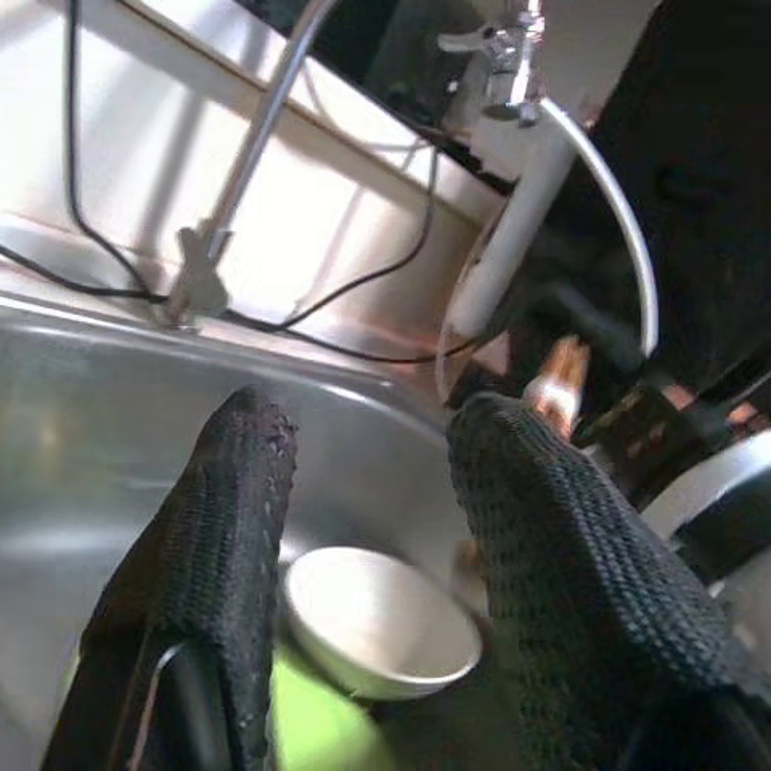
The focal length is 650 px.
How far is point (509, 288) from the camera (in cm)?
67.7
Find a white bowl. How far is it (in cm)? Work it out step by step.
Pixel: (386, 633)
Opposite edges: (307, 554), (441, 688)
Span in pixels = √((441 − 307)² + (688 − 554)²) = 190 px
True span ≈ 15.4 cm
Depth = focal length × true span / span in pixels = 650 × 15.4 / 190 = 52.7 cm
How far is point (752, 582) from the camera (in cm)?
18.5
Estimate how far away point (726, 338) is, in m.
0.547
